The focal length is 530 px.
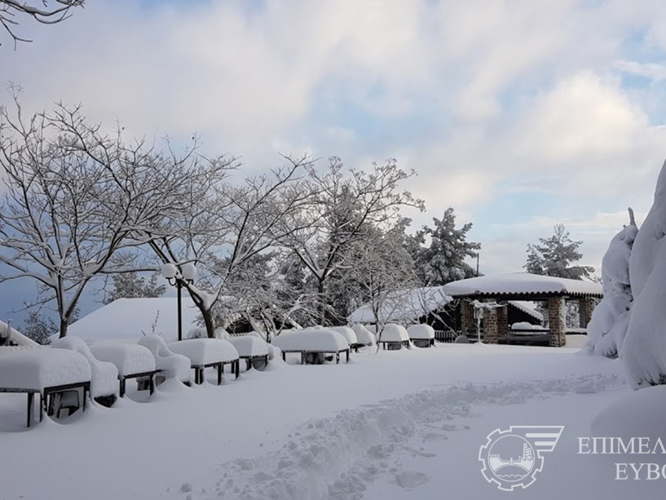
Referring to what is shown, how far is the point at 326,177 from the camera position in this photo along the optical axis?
26.6 meters

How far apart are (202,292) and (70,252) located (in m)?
3.87

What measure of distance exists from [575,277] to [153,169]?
4418 centimetres

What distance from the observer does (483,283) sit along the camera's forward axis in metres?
28.5

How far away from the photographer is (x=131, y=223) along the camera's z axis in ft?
45.7

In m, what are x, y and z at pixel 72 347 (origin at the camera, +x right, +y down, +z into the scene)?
(-3.96, 1.48, 8.00)

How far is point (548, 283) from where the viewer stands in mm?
27251

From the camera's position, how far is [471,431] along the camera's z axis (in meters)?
6.36

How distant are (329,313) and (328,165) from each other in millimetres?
7640

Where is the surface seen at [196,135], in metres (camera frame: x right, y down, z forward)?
(-4.38, -3.67, 17.01)

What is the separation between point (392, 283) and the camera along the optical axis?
2539cm

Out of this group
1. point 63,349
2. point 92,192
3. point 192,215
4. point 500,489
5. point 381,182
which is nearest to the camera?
point 500,489

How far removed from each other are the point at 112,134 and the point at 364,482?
1363cm

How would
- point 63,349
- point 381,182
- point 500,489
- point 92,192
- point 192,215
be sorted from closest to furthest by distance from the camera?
point 500,489 → point 63,349 → point 92,192 → point 192,215 → point 381,182

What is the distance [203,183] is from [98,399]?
10.7m

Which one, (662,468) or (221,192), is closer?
(662,468)

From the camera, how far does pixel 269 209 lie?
20094 mm

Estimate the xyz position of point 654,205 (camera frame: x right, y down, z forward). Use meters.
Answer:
(3.64, -0.51, 6.11)

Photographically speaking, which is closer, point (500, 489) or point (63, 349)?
point (500, 489)

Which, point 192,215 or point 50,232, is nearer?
point 50,232

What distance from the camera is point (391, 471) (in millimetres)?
4782

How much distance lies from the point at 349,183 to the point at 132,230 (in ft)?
45.6

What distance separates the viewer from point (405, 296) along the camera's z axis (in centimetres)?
2699
